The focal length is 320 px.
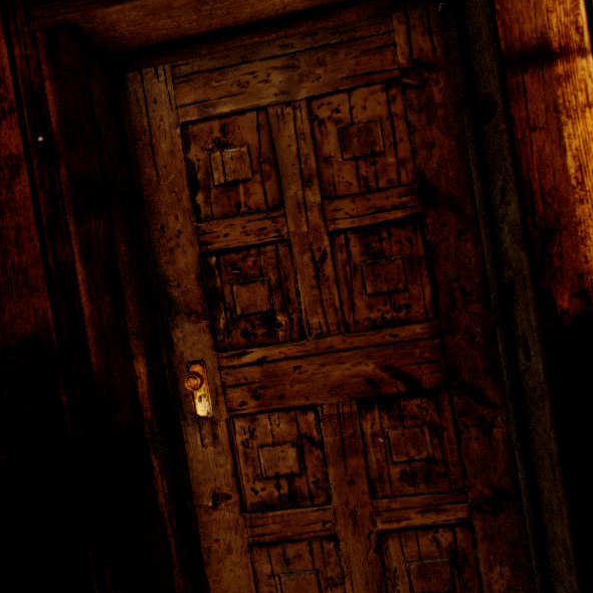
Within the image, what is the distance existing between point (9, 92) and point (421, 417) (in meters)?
1.42

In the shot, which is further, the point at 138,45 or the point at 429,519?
the point at 429,519

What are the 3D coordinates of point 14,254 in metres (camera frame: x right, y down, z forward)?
(-0.74, -0.11, 0.83)

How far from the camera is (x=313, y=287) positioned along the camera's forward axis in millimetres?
940

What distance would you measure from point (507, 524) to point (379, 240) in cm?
88

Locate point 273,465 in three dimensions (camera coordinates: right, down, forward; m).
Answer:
(-0.07, 0.50, 0.96)

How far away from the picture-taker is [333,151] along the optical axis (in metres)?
0.92

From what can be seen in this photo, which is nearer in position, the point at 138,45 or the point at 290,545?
the point at 138,45

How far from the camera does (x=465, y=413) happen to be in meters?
0.93

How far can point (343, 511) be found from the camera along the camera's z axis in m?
0.96

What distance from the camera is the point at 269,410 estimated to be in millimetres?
959

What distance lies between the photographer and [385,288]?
0.93 m

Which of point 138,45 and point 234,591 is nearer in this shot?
point 138,45

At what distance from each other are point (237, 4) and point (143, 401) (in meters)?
1.04

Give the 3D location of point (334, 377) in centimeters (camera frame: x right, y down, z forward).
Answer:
(11, 24, 95)

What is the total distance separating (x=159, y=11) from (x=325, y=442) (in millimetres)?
1230

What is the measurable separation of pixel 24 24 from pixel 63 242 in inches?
22.5

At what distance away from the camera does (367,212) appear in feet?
3.03

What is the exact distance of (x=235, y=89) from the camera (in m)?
0.93

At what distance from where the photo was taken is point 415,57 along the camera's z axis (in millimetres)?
902

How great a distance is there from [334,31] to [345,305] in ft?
2.56
